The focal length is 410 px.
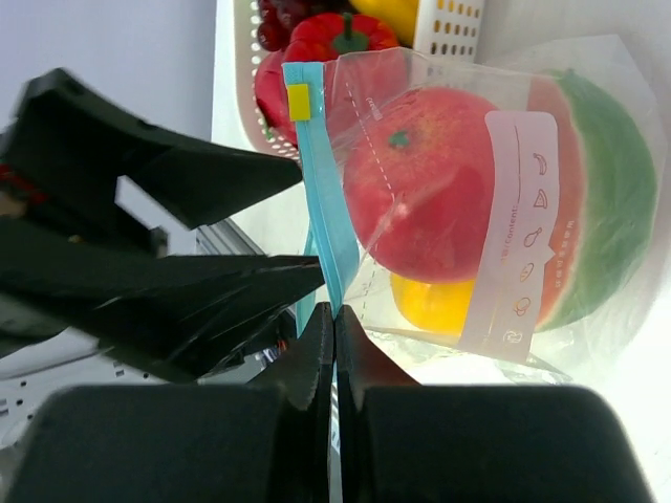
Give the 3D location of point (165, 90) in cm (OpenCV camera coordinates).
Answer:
(-27.3, -25.9, 63.7)

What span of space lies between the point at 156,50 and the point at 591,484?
0.717 m

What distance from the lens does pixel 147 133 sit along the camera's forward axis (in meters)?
0.191

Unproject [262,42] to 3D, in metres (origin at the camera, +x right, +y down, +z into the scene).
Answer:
(-0.055, -0.153, 0.292)

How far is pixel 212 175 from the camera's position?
0.212 meters

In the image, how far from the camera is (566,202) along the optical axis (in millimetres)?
177

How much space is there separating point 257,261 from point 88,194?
81 mm

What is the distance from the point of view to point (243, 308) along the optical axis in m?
0.173

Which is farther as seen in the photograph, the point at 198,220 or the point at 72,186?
the point at 198,220

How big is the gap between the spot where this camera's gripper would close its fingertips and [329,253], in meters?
0.028

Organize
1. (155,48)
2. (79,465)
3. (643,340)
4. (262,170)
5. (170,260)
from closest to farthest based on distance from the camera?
(79,465)
(170,260)
(262,170)
(643,340)
(155,48)

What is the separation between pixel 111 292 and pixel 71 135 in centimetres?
9.2

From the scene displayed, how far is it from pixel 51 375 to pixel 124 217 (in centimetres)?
31.5

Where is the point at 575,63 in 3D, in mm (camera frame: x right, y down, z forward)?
(140, -115, 242)

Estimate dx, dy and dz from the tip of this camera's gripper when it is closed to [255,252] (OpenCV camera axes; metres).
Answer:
(-0.126, -0.025, 0.471)

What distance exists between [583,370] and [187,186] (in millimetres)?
269

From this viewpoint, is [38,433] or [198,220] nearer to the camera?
[38,433]

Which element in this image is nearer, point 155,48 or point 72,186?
point 72,186

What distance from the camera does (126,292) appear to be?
5.27 inches

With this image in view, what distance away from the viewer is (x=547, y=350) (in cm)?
27.4

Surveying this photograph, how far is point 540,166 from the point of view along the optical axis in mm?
169

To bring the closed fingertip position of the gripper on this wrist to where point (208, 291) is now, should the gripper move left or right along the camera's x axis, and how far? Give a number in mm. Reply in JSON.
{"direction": "left", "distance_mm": 49}

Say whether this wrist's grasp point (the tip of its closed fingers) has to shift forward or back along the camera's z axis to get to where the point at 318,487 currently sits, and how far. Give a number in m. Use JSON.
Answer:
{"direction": "back", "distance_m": 0.080}

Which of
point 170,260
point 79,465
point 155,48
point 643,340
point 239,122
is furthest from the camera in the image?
point 155,48

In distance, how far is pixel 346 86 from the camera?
0.170 m

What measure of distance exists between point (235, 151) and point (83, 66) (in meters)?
0.504

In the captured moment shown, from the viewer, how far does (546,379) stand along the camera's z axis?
28.9cm
